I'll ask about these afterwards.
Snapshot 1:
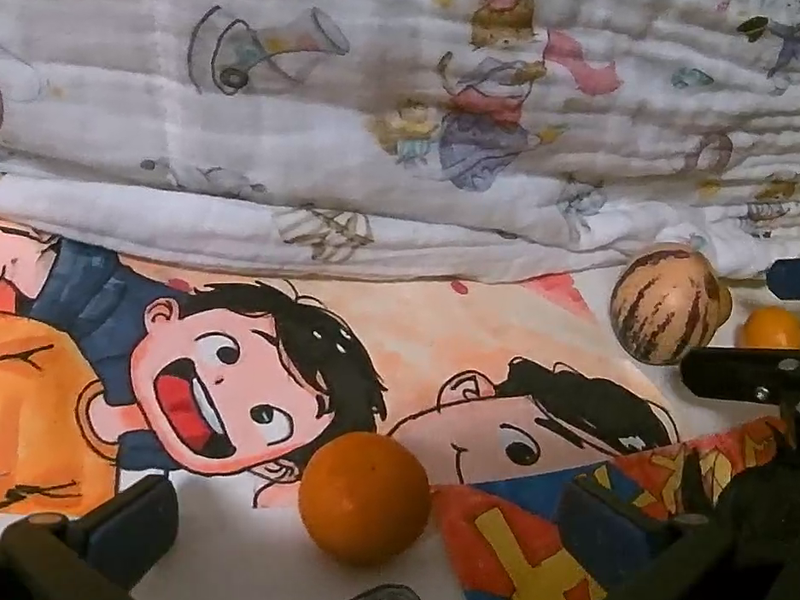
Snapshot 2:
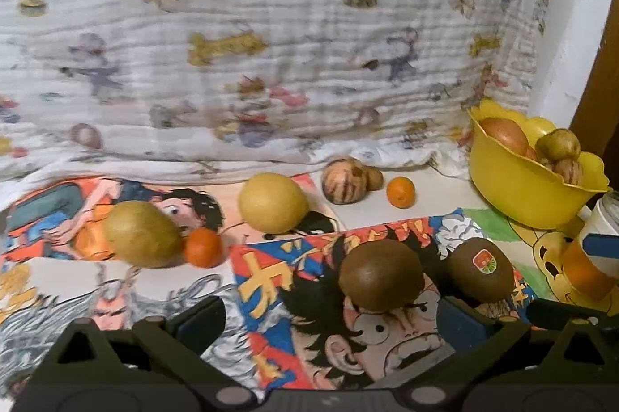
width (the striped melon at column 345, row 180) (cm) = 4.9
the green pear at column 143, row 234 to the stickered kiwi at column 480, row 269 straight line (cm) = 27.6
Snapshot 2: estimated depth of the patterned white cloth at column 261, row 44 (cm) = 26.8
